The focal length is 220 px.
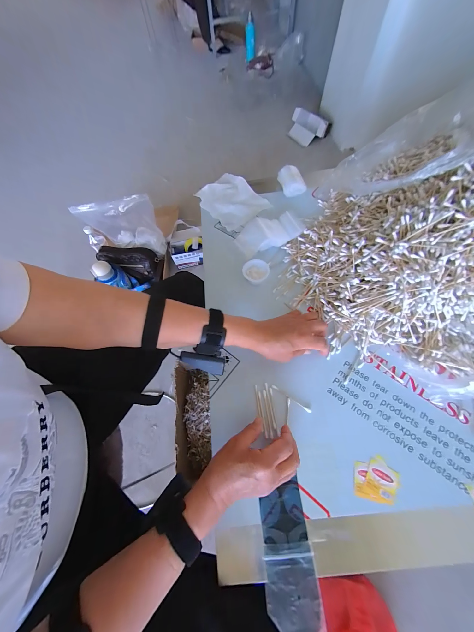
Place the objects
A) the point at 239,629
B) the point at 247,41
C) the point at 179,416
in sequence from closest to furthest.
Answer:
the point at 239,629
the point at 179,416
the point at 247,41

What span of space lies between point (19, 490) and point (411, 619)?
1203 millimetres

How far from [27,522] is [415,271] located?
50.8cm

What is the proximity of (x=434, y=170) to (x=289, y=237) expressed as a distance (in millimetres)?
247

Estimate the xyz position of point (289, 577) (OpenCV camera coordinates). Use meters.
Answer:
(0.066, 0.331, 0.277)

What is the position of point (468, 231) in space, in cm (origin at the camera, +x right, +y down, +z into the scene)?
(31.7, -11.5, 29.9)

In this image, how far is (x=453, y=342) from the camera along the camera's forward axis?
0.38m

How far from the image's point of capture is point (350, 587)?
53.8cm

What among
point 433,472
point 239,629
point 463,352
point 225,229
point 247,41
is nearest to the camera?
point 239,629

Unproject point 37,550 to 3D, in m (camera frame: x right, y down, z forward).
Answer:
(-0.152, 0.179, 0.167)

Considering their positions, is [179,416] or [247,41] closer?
[179,416]

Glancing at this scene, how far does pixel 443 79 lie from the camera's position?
1.21 m

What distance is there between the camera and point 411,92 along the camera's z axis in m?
1.28

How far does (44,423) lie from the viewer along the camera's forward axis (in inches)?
7.90

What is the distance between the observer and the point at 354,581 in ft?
1.80

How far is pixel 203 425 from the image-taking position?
2.272ft

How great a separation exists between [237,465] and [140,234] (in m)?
0.93

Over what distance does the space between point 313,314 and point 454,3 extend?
169.8 centimetres

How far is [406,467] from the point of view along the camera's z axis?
12.59 inches

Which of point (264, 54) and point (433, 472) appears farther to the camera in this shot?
point (264, 54)

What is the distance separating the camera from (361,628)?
48.6 centimetres

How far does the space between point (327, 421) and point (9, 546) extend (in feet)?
1.19

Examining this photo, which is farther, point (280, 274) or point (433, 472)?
point (280, 274)
